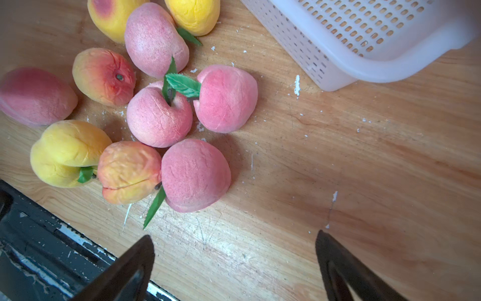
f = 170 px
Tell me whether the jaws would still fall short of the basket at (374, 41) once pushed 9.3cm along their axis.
yes
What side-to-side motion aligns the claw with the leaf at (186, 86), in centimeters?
5.6cm left
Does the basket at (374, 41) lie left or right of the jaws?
right
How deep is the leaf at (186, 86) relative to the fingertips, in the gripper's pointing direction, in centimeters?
13.2cm
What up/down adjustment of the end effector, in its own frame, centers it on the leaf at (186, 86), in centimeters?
6.1cm up
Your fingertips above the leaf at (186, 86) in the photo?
no
